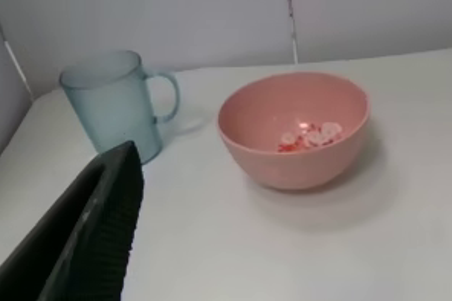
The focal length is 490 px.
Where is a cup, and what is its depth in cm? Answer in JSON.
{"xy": [98, 90], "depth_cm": 47.6}
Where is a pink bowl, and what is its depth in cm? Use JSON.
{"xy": [287, 101], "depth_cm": 53.5}
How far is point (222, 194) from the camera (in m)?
0.496
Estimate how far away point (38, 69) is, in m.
0.721
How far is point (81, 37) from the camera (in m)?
0.696
